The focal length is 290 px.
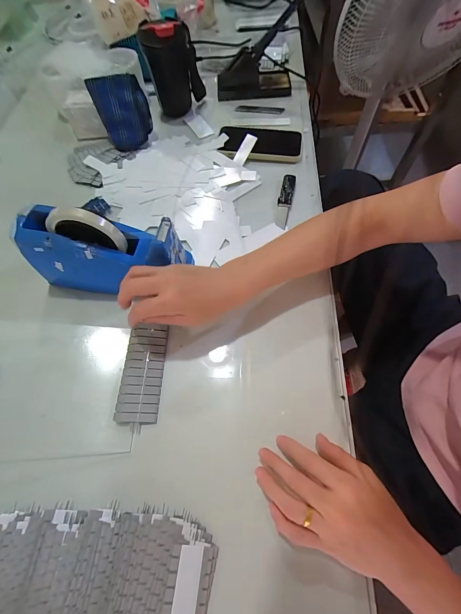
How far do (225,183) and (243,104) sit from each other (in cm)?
25.0

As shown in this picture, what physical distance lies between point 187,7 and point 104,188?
20.62 inches

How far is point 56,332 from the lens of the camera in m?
0.401

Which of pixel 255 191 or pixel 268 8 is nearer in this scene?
pixel 255 191

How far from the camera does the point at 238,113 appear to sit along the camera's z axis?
62.6cm

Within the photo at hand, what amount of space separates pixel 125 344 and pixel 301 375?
0.758ft

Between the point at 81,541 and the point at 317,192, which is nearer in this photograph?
the point at 81,541

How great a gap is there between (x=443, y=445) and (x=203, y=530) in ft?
0.974

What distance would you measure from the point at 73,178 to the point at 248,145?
1.094 feet

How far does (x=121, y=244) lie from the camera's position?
1.221ft

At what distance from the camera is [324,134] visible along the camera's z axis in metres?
1.209

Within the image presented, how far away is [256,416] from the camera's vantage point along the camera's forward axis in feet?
1.157

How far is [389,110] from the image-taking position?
3.797ft

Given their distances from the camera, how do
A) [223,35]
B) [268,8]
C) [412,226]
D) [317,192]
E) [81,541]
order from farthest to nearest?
[268,8], [223,35], [317,192], [412,226], [81,541]

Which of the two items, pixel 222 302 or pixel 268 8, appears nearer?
pixel 222 302

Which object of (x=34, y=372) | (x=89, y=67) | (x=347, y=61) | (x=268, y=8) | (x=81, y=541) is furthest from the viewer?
(x=268, y=8)

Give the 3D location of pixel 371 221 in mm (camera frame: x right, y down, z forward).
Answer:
(170, -104, 353)

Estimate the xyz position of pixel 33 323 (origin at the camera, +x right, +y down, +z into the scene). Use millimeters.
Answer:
(-282, 24, 418)

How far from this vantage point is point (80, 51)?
576mm

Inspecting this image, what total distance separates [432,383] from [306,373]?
17.1 centimetres

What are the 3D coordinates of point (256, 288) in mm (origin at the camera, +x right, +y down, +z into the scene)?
(30, -22, 348)

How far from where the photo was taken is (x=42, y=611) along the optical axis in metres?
0.262

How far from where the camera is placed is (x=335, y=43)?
641mm
